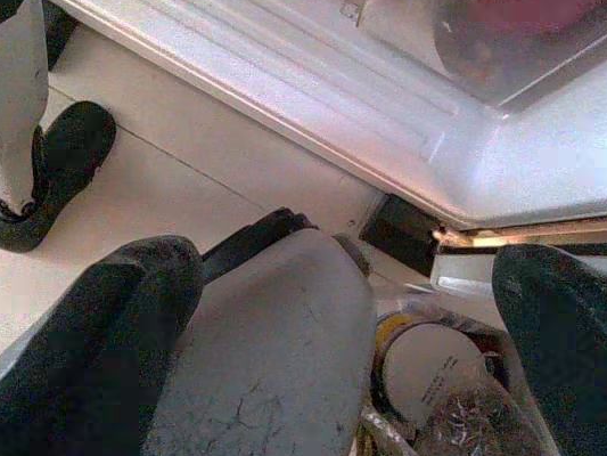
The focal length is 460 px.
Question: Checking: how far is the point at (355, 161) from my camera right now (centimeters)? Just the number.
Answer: 43.1

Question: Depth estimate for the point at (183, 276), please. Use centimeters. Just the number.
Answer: 9.3

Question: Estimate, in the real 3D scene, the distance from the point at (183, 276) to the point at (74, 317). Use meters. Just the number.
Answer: 0.029

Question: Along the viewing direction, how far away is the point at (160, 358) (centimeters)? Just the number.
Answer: 8.4

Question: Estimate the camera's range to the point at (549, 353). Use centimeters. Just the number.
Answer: 8.2

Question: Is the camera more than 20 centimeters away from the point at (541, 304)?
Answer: no

